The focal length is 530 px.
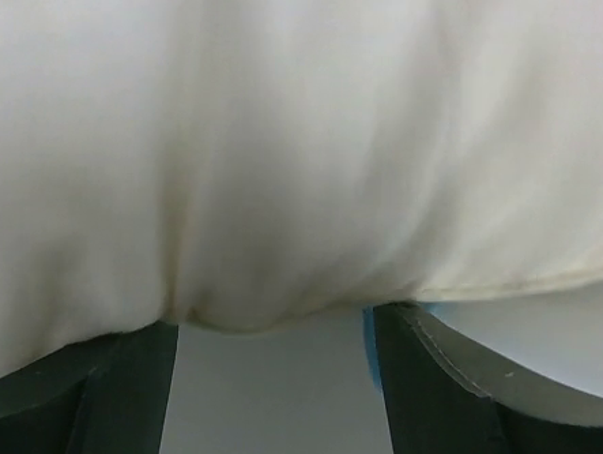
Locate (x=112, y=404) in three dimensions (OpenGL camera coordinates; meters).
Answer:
(-0.033, -0.031, -0.090)

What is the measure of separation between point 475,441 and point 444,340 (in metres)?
0.03

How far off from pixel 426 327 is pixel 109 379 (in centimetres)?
6.4

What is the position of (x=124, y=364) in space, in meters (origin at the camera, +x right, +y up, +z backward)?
(-0.033, -0.026, -0.097)

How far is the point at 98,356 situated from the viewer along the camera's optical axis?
0.09 metres

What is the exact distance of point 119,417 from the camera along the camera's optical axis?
95 millimetres

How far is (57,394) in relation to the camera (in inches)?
2.90

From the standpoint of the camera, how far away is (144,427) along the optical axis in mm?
112

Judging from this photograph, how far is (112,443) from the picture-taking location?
0.09m

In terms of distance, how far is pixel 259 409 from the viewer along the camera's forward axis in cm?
22.9

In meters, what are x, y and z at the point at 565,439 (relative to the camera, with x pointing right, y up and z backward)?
(0.025, -0.020, -0.051)

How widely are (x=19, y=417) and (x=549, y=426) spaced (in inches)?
2.30

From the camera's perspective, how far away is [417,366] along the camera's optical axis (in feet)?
0.34

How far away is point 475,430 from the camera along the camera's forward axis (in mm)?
74

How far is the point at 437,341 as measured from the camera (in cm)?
10.3
